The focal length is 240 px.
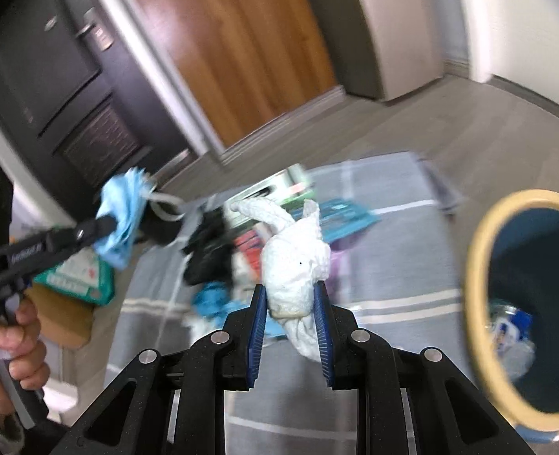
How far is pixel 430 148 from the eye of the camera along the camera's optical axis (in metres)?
0.616

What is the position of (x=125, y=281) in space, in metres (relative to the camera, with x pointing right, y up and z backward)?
(-0.614, -0.211, -0.804)

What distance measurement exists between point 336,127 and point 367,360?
0.928m

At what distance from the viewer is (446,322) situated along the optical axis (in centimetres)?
16.5

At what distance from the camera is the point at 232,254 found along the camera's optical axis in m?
0.270

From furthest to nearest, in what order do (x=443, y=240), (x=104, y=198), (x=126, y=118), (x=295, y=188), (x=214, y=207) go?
1. (x=126, y=118)
2. (x=214, y=207)
3. (x=295, y=188)
4. (x=443, y=240)
5. (x=104, y=198)

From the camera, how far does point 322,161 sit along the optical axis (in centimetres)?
76.1

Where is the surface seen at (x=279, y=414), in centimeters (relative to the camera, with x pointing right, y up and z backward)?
(-0.2, -17.3, -17.5)

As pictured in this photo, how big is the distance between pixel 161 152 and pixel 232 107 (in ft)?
2.144

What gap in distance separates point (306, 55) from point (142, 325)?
3.355 feet

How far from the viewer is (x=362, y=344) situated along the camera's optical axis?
0.071 m

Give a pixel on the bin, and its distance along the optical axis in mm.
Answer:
(475, 255), 160 mm

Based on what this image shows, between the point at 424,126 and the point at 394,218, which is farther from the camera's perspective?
the point at 424,126

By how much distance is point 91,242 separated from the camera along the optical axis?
153 millimetres

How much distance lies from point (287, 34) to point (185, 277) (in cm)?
92.0

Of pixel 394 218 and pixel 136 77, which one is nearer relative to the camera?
pixel 394 218

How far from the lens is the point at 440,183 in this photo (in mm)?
360

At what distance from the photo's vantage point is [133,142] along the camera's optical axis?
1109mm
